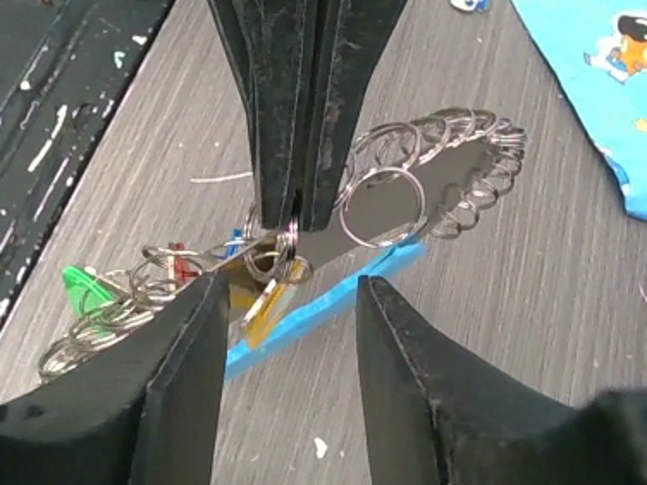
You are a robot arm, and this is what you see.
[request] Looking at this photo, is pixel (412, 291) or pixel (100, 423) farther from where the picture was taken? Tell me briefly.
[reply] For pixel (412, 291) versus pixel (100, 423), the deeper object is pixel (412, 291).
[request] Looking at this photo, is pixel (474, 164) or pixel (506, 322) farther from where the picture was taken? Tell me briefly.
[reply] For pixel (474, 164) versus pixel (506, 322), the deeper object is pixel (506, 322).
[request] Looking at this photo, is pixel (331, 221) or pixel (513, 349) farther from where the picture was taken? Tell me briefly.
[reply] For pixel (331, 221) versus pixel (513, 349), the deeper object is pixel (513, 349).
[request] Is the gap between the camera and pixel (549, 315) smaller than 10 inches? Write 1 for yes and 0 for no.
[reply] 0
